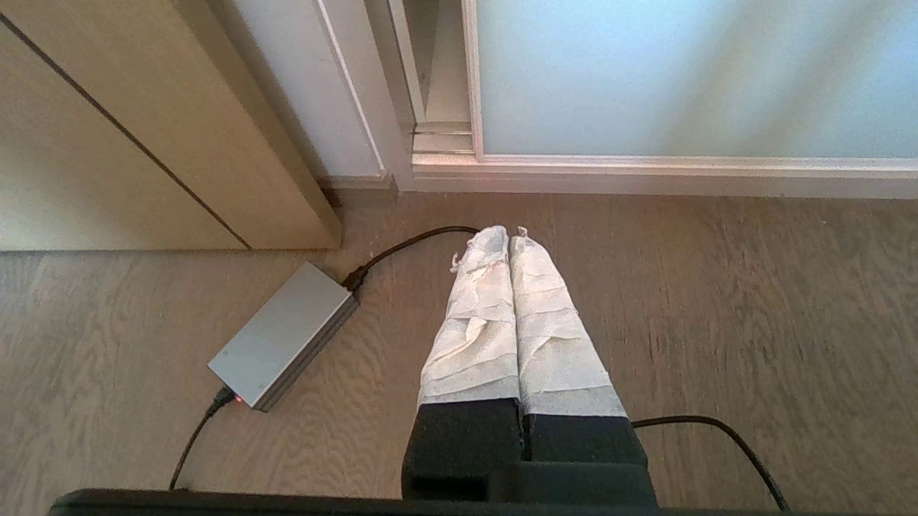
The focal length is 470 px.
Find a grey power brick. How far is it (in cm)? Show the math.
Position in the image: (282, 334)
Opposite edges: (233, 393), (331, 278)
Span in pixels = √((331 − 233)² + (393 − 278)²) = 151 px
True span ≈ 21.5 cm
Depth = focal length × true span ÷ span in pixels = 470 × 21.5 ÷ 151 = 66.9 cm
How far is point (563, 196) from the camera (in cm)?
84.1
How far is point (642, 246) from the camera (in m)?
0.792
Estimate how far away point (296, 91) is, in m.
0.612
